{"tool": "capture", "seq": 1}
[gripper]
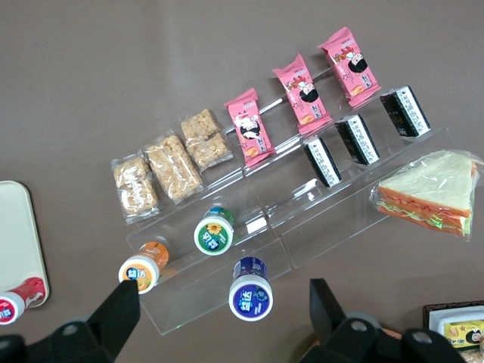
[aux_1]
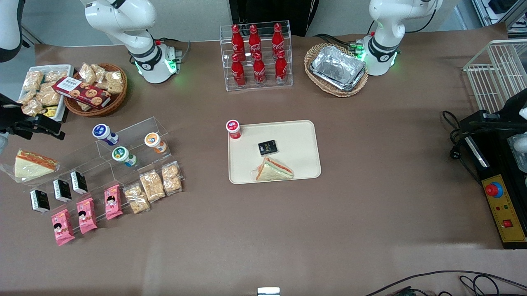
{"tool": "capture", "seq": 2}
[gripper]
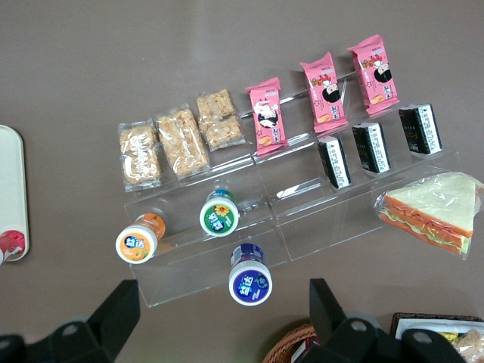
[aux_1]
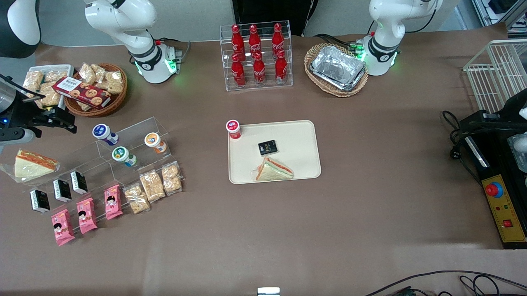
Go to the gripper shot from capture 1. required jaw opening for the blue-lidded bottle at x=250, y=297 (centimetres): 5
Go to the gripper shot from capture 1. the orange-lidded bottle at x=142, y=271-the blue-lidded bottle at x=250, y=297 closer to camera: blue-lidded bottle
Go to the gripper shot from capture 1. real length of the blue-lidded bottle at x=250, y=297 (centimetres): 9
